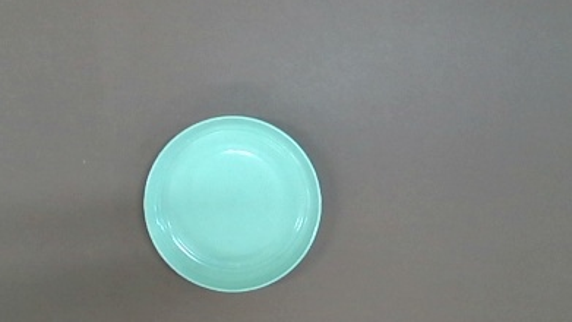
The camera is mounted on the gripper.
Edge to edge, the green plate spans 197mm.
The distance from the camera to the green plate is 652mm.
